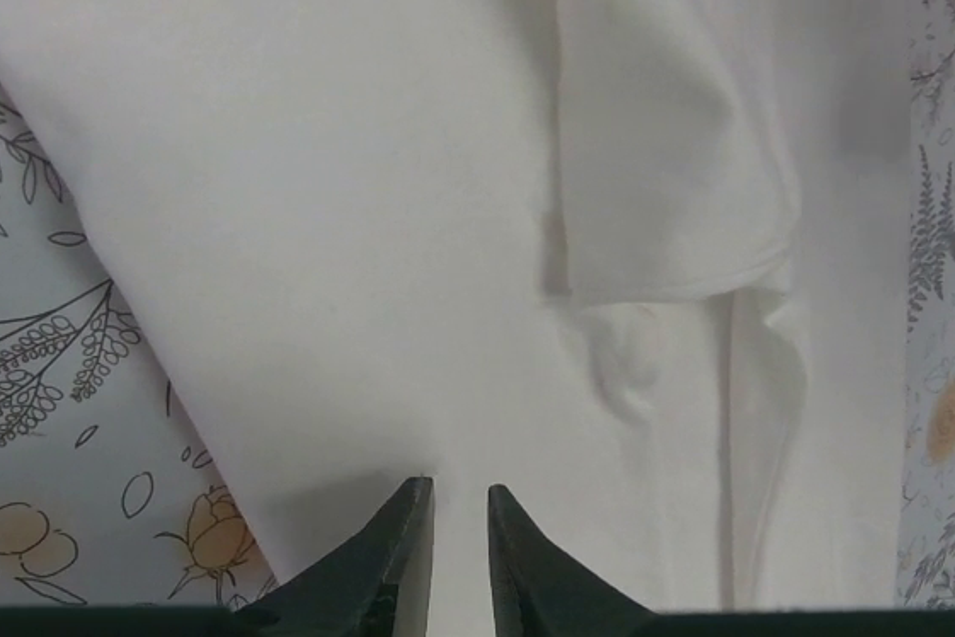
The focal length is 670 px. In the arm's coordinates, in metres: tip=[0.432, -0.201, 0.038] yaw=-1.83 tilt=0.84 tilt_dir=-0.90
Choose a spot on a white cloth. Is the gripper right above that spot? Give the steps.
White cloth: pixel (314, 183)
Spot straight below the gripper: (415, 474)
Error right in the picture ≈ -0.024 m
Error up in the picture ≈ 0.066 m
Picture right, in the arm's axes = (cos(yaw), sin(yaw)) = (cos(-1.83), sin(-1.83)) = (-0.256, -0.967)
Picture up, in the arm's axes = (-sin(yaw), cos(yaw)) = (0.967, -0.256)
Move = error right × picture right + error up × picture up = -0.024 × (-0.256, -0.967) + 0.066 × (0.967, -0.256) = (0.070, 0.006) m
New position = tip + move = (0.432, -0.201) + (0.070, 0.006) = (0.502, -0.195) m
Length of the move = √(0.070² + 0.006²) = 0.070 m
Lined up (within 0.02 m)? 0.070 ≥ 0.02, so no
